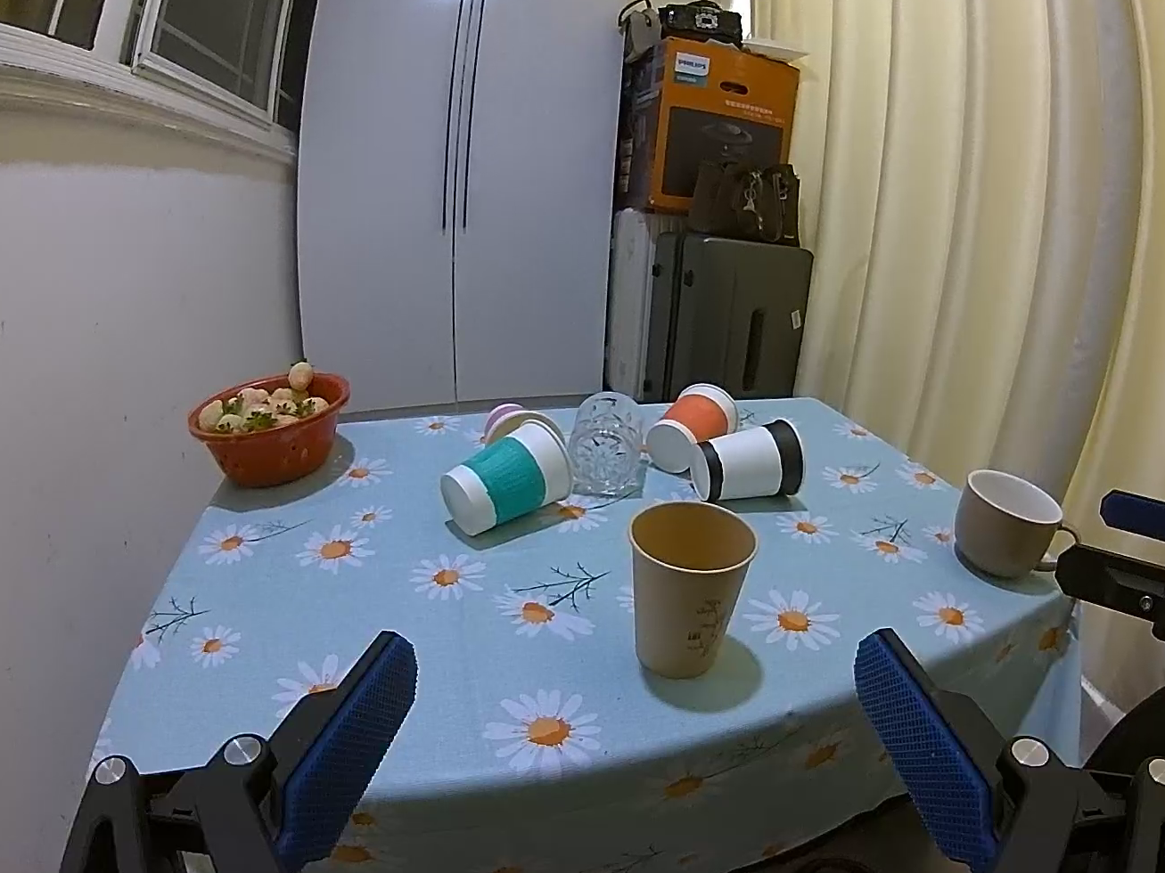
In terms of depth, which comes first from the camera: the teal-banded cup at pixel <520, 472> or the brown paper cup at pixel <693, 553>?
The brown paper cup.
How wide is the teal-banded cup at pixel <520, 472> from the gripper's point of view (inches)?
About 2.5 in across.
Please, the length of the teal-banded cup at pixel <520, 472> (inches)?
I'd say 4.2 in.
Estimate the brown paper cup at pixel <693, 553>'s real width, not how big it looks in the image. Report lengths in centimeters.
5.7 cm, roughly.
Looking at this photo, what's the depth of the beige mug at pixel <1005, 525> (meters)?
It's about 0.384 m away.
